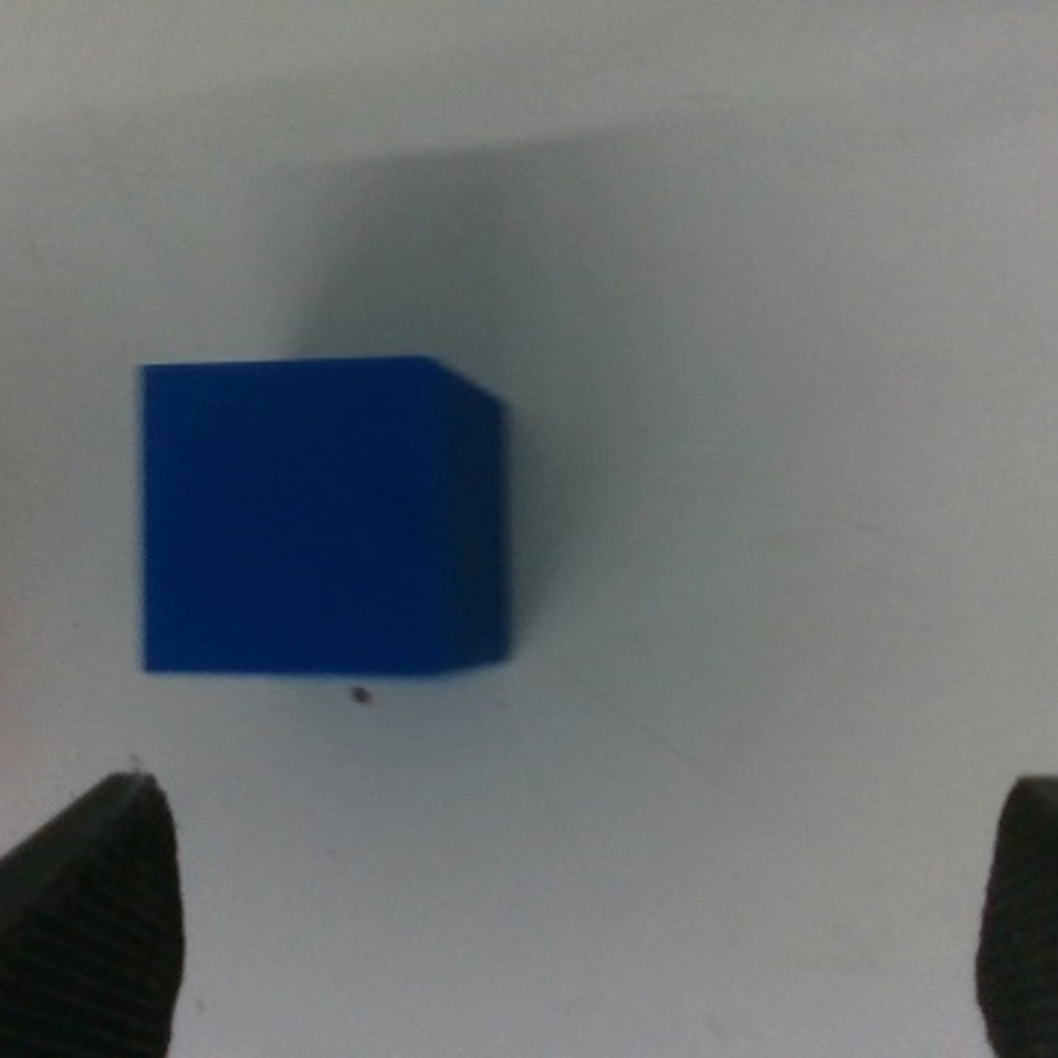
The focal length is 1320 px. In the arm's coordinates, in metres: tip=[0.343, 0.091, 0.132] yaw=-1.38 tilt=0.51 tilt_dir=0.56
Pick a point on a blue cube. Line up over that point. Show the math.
Blue cube: pixel (324, 515)
Spot straight below the gripper: (673, 793)
Gap right in the image ≈ -0.050 m
Gap up in the image ≈ 0.044 m
Image right, in the arm's axes = (cos(yaw), sin(yaw)) = (cos(-1.38), sin(-1.38)) = (0.190, -0.982)
Image up, in the arm's axes = (-sin(yaw), cos(yaw)) = (0.982, 0.190)
Move = gap right × image right + gap up × image up = -0.050 × (0.190, -0.982) + 0.044 × (0.982, 0.190) = (0.034, 0.057) m
Goal = tip + move = (0.343, 0.091) + (0.034, 0.057) = (0.377, 0.148) m
Length of the move = √(0.034² + 0.057²) = 0.066 m
Already lined up (within 0.02 m)? 0.066 ≥ 0.02, so no
